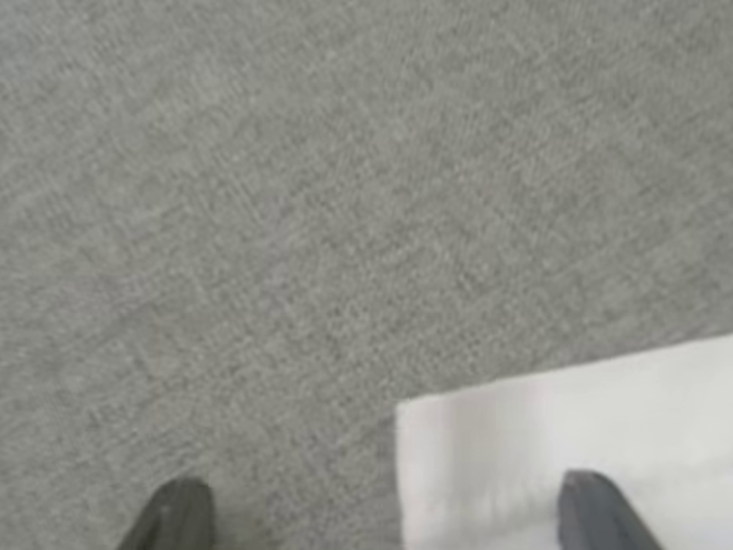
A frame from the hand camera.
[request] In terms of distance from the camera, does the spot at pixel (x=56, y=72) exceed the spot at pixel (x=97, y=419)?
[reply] Yes.
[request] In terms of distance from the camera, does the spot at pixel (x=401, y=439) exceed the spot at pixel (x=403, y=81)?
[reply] No.
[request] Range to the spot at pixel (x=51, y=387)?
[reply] Approx. 12 centimeters.
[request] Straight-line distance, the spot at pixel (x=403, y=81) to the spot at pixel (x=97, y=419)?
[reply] Approx. 6 centimeters.
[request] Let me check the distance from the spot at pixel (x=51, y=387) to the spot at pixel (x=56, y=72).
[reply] Approx. 5 centimeters.
